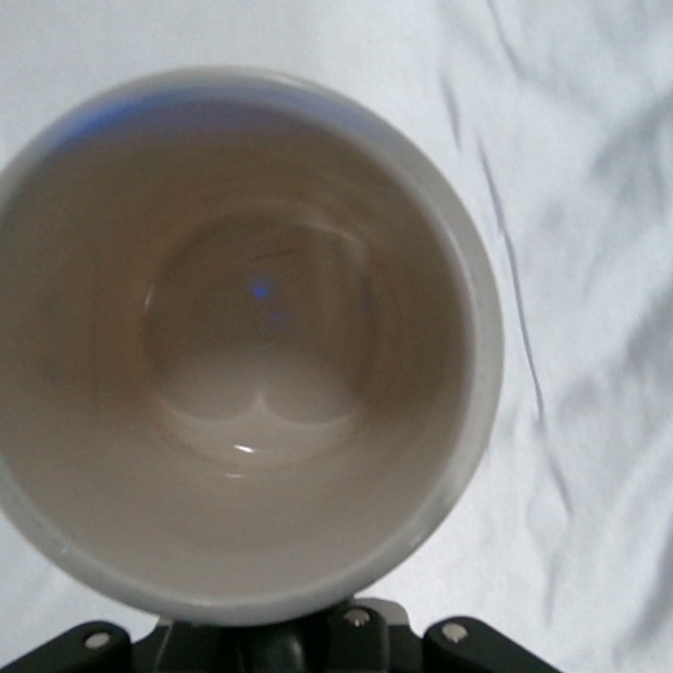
Estimate the distance between the camera and the white mug. [mm]
180
In this picture, how far from the camera is the cloth? [mm]
278
Is the width of the white mug above 200 millimeters?
No.
